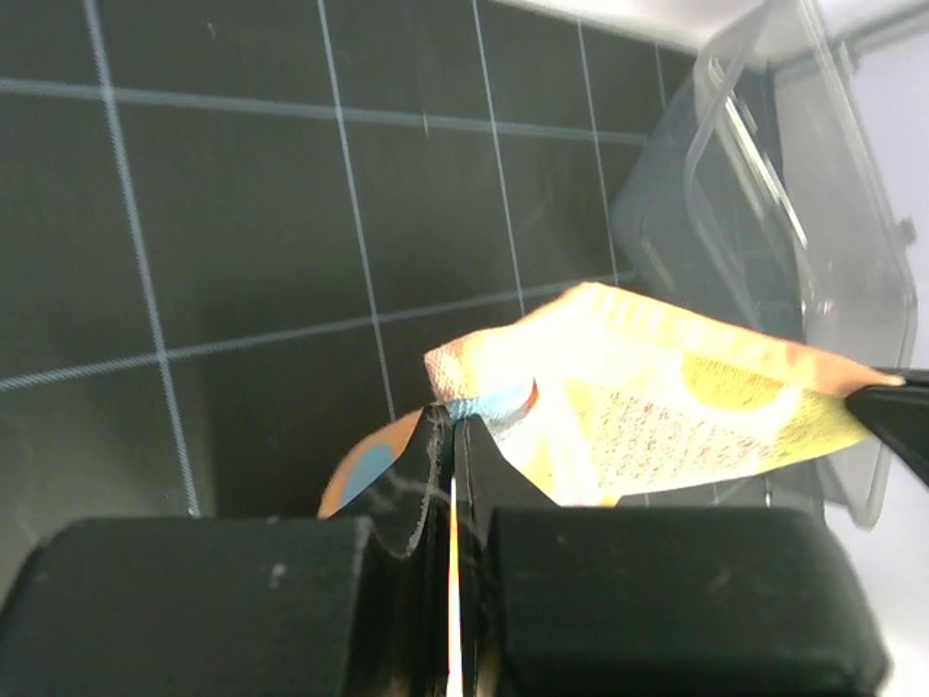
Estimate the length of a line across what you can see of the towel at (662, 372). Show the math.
True size: about 7.0 cm
Edge pixels: (647, 298), (687, 485)
Apparent size = sqrt((687 - 647)^2 + (485 - 298)^2) = 191 px
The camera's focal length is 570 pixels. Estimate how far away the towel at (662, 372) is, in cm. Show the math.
Distance = focal length * true size / apparent size = 570 * 7.0 / 191 = 20.9 cm
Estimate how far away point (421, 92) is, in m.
0.33
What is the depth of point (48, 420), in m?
0.21
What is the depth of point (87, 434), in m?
0.22
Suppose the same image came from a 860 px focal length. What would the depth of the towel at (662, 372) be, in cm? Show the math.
Distance = focal length * true size / apparent size = 860 * 7.0 / 191 = 31.5 cm
